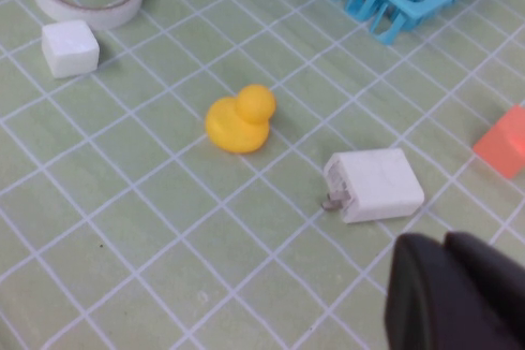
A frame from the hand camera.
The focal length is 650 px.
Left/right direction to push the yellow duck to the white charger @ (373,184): right.
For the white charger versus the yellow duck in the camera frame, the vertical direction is down.
